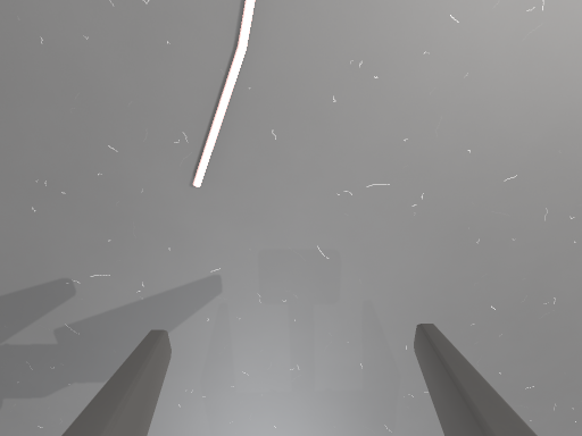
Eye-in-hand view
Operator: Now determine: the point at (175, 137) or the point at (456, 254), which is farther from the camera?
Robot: point at (456, 254)
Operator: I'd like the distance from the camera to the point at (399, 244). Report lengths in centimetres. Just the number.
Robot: 22
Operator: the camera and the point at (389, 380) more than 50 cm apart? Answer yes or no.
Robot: No
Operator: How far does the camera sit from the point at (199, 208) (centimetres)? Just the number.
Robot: 21
